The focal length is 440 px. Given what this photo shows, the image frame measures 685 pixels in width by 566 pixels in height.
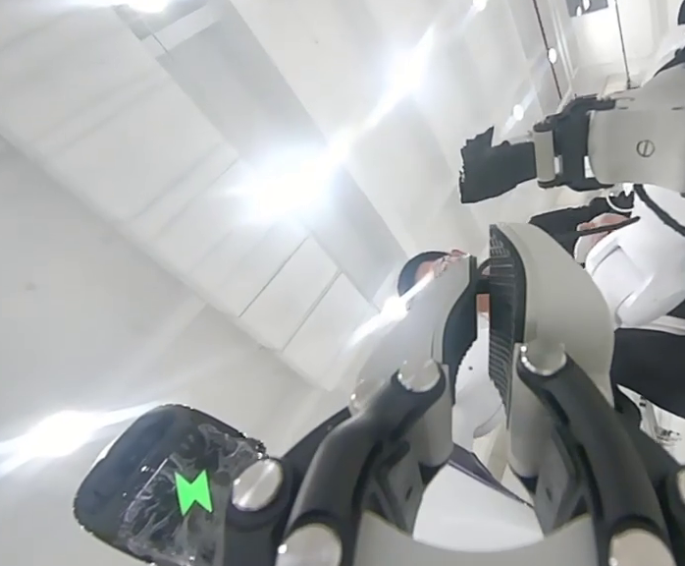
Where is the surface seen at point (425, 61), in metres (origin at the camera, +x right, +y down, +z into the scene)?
(0.871, -2.357, 4.446)

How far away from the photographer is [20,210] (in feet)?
11.621

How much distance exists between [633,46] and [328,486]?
7025 mm

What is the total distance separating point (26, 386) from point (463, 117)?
436.1cm

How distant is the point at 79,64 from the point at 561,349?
154.57 inches

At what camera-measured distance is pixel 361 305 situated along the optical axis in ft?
15.318

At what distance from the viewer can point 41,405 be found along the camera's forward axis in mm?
3731

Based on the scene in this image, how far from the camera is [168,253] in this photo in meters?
3.798

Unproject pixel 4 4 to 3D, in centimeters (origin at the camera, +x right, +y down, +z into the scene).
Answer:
(-184.4, -163.3, 314.5)

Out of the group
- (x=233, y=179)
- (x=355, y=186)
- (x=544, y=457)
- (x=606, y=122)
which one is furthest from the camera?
(x=355, y=186)

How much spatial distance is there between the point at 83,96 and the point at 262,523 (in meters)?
3.878

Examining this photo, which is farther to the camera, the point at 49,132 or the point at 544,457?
the point at 49,132

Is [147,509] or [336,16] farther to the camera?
[336,16]

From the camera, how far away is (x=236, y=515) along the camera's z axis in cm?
7.8

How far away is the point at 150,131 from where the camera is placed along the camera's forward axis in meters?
3.603

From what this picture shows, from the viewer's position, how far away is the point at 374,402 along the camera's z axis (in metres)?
0.085

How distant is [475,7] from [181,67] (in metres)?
3.166

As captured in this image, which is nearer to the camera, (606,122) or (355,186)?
(606,122)

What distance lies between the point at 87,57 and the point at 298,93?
1.345 m

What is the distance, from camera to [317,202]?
4.263m

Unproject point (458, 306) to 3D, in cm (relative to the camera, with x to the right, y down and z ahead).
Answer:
(2.8, 0.5, 10.3)

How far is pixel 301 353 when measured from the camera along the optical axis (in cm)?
444.8

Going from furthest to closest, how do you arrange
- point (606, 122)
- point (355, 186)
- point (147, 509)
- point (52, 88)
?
point (355, 186) → point (52, 88) → point (147, 509) → point (606, 122)
